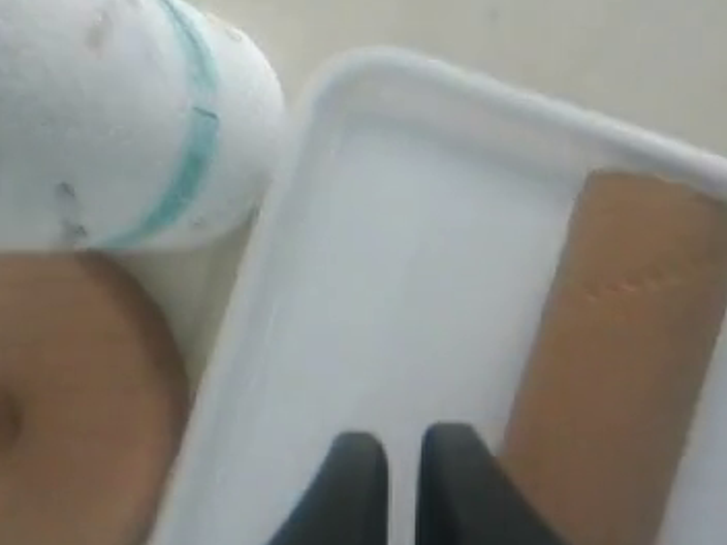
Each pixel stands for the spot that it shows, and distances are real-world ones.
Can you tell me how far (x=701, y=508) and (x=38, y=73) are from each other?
23.2 centimetres

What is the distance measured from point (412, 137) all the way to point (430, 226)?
0.099ft

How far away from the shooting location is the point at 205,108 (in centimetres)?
28.3

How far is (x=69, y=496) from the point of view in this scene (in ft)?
1.150

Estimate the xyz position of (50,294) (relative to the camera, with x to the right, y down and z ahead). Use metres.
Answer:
(-0.106, 0.007, 0.350)

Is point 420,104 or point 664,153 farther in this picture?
point 420,104

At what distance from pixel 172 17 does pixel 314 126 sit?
0.078m

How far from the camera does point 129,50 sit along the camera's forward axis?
242 millimetres

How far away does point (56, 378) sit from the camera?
350mm

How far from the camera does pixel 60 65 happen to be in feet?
0.702

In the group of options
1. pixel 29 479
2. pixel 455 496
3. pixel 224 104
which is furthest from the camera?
pixel 29 479

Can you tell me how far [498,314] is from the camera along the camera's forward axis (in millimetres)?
331

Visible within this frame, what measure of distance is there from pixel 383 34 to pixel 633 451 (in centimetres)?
16.2

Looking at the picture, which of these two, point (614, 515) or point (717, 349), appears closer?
point (614, 515)

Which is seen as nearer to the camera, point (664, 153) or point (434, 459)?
point (434, 459)

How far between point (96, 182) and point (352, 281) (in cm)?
12.2

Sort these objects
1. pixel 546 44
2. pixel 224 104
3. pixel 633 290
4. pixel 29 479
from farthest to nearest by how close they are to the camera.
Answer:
1. pixel 29 479
2. pixel 546 44
3. pixel 224 104
4. pixel 633 290

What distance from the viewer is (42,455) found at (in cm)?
35.2

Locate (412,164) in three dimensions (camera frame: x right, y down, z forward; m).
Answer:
(0.016, -0.036, 0.338)

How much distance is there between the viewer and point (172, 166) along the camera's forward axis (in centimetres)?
27.0

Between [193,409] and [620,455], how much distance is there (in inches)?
6.05

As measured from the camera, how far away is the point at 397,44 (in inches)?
13.38

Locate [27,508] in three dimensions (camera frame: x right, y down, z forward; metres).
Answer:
(-0.115, 0.081, 0.355)
